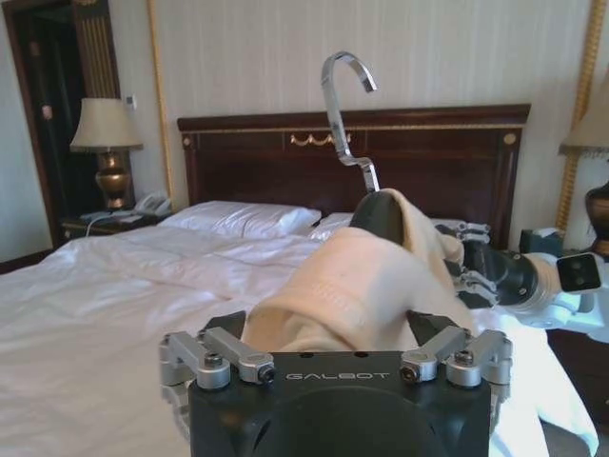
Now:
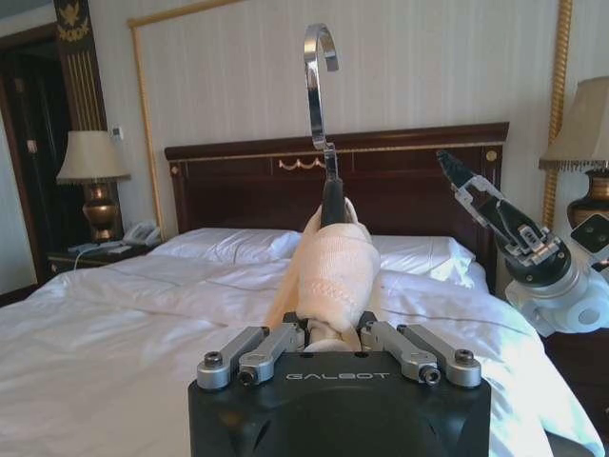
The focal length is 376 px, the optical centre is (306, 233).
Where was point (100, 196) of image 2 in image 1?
[113, 165]
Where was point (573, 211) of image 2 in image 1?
[591, 201]
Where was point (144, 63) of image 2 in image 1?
[158, 30]
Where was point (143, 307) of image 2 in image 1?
[149, 276]
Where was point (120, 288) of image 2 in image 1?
[128, 257]
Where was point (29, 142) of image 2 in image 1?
[45, 107]
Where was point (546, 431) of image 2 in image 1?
[541, 419]
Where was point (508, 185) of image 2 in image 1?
[525, 169]
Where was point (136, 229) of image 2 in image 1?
[147, 200]
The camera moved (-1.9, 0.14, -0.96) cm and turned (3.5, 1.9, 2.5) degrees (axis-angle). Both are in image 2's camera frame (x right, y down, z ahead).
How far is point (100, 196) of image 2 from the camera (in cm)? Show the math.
Match in image 1: (113, 165)
Lens distortion: small
Corrected for the turn = (113, 165) rotated by (-3.5, -1.9, -2.5) degrees = (96, 196)
Disparity in x = 96 - 100 = -4 px, too small to triangulate
Depth ~ 247.9 cm
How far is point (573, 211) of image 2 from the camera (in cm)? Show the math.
Match in image 1: (591, 201)
Lens distortion: small
Corrected for the turn = (591, 201) rotated by (-3.5, -1.9, -2.5) degrees = (570, 213)
Disparity in x = 570 - 573 = -3 px, too small to triangulate
Depth ~ 146.4 cm
